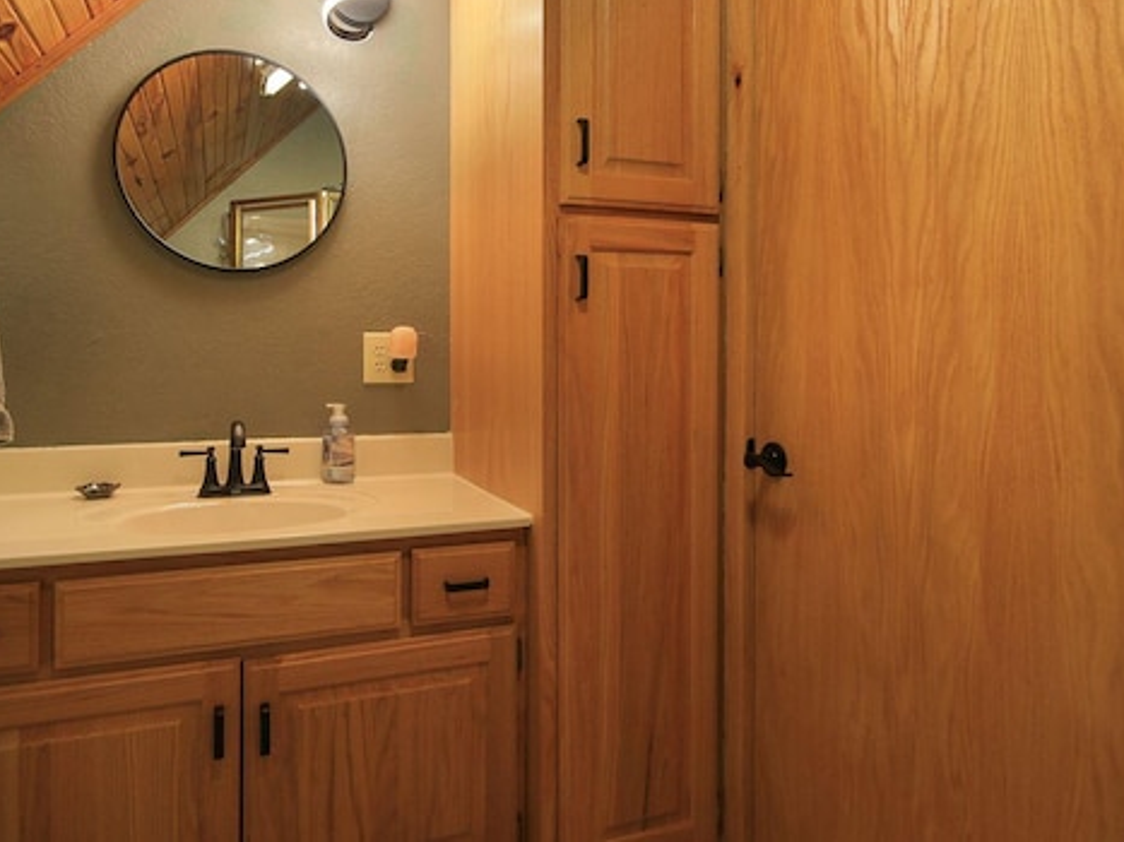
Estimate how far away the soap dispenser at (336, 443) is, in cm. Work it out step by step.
Edge pixels: (338, 402), (338, 484)
Real size: about 19.6 cm
Apparent size = 484 - 402 = 82 px
Focal length: about 760 px
Depth = focal length * real size / apparent size = 760 * 19.6 / 82 = 181.7 cm
